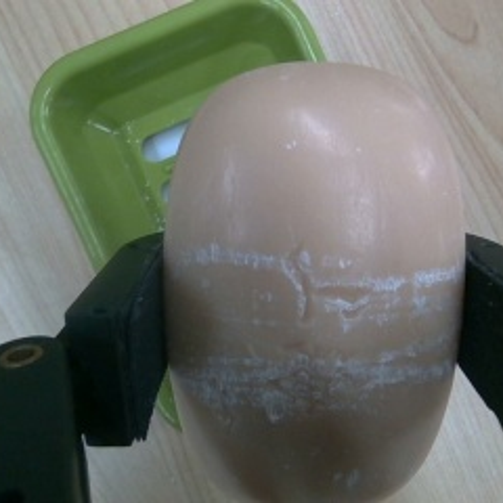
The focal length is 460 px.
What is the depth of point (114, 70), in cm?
14.3
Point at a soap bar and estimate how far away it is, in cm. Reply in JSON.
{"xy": [315, 252], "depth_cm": 7.2}
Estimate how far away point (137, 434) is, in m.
0.072
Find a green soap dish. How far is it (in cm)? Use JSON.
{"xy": [120, 93], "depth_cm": 15.3}
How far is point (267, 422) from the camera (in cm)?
7.7
